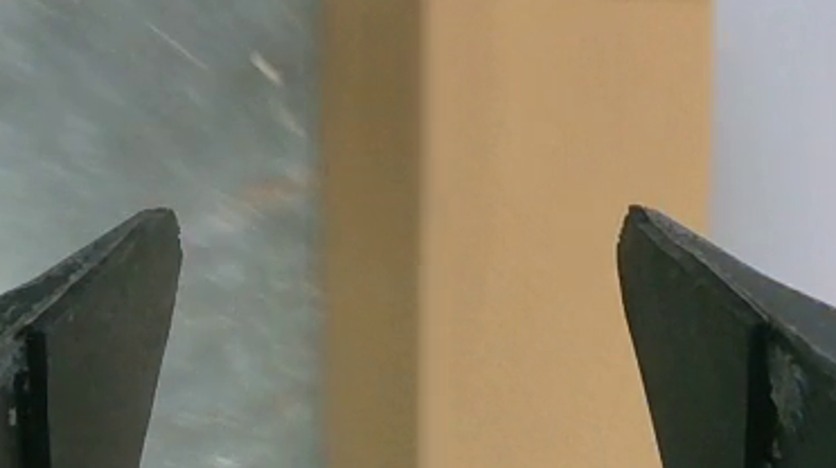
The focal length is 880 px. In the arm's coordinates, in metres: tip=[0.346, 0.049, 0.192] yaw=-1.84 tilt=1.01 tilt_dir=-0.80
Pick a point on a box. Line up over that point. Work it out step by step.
Box: pixel (510, 100)
Going straight down, the gripper lands at: (51, 154)
Gap right in the picture ~ 0.151 m
Gap up in the picture ~ 0.015 m
Picture right, in the arm's axes = (cos(yaw), sin(yaw)) = (cos(-1.84), sin(-1.84)) = (-0.266, -0.964)
Picture up, in the arm's axes = (-sin(yaw), cos(yaw)) = (0.964, -0.266)
Move = gap right * picture right + gap up * picture up = 0.151 * (-0.266, -0.964) + 0.015 * (0.964, -0.266) = (-0.026, -0.150) m
Target = tip + move = (0.346, 0.049) + (-0.026, -0.150) = (0.320, -0.101) m
Length of the move = sqrt((-0.026)**2 + (-0.150)**2) = 0.152 m
Lined up before moving (within 0.02 m)? 0.152 >= 0.02, so no
